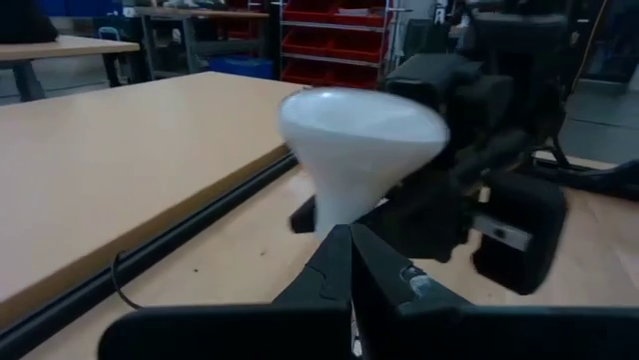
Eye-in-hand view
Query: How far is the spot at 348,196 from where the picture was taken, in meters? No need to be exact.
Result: around 0.17 meters
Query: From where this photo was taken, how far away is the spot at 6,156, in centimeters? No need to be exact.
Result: around 53 centimeters
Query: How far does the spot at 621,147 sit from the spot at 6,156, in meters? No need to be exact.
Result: around 3.95 meters
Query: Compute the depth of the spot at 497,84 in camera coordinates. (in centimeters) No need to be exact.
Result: around 21 centimeters
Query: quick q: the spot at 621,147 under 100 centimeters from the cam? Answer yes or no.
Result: no
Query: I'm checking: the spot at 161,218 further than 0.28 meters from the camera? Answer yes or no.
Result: yes
